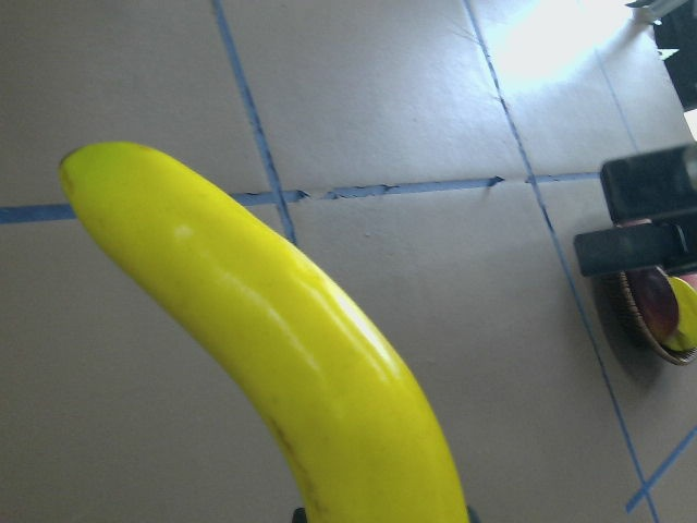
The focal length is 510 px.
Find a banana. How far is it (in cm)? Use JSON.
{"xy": [346, 413], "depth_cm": 11.0}
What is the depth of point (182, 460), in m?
0.308
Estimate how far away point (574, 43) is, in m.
0.881
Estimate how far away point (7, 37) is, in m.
0.316
